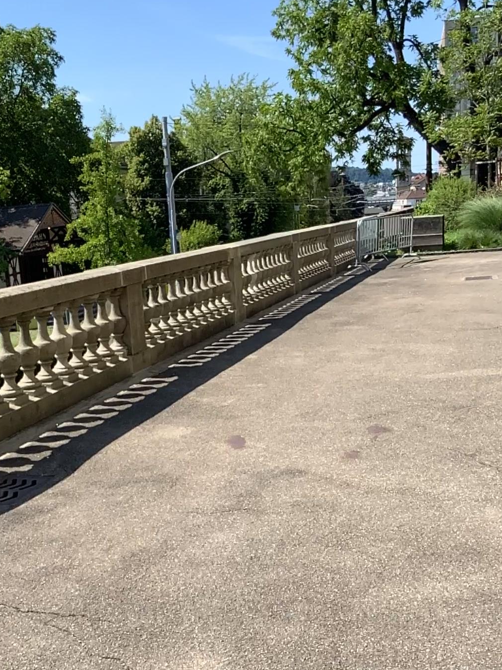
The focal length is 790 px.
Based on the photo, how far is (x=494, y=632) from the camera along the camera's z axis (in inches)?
108

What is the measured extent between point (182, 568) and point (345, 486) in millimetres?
1156

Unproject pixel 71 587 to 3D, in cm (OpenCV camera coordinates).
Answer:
(-77, 107, 333)

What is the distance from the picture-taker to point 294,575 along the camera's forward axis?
10.8ft

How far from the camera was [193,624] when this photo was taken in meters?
2.96

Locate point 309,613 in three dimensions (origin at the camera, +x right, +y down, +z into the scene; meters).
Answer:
(0.22, 1.05, 2.98)

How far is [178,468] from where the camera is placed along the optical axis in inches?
193

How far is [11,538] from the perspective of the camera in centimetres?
395

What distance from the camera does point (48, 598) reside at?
3241 millimetres

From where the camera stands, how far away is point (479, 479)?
4.09 metres

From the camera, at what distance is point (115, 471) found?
16.3ft

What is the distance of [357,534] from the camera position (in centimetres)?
362

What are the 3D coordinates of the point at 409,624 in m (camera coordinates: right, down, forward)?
(0.57, 1.04, 2.85)
